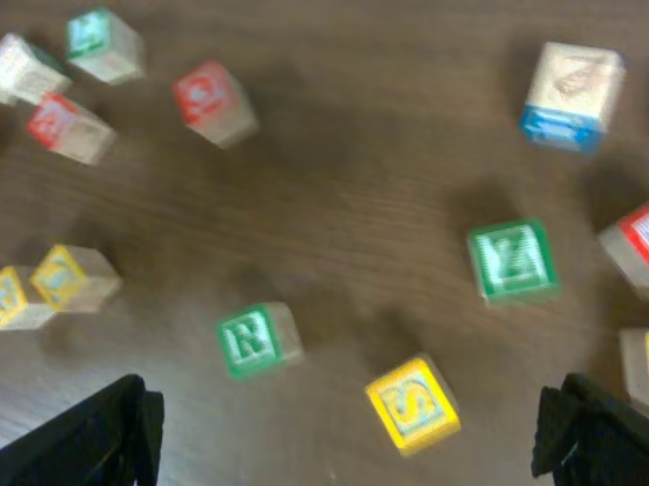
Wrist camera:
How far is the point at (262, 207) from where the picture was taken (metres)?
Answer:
0.264 m
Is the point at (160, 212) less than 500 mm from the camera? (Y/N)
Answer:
Y
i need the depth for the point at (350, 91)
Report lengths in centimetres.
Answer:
26.7 cm
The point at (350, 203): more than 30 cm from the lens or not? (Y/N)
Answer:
N
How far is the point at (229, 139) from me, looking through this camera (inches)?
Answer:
11.0 in
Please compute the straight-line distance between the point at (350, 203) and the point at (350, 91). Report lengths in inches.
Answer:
2.8 in
